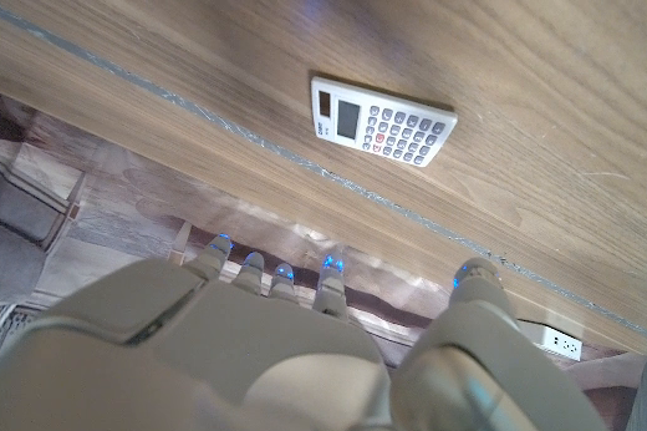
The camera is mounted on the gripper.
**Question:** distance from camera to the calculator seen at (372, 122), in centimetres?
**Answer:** About 17.5 centimetres from the camera.

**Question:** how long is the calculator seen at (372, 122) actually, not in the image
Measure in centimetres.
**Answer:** That's around 8.5 centimetres.

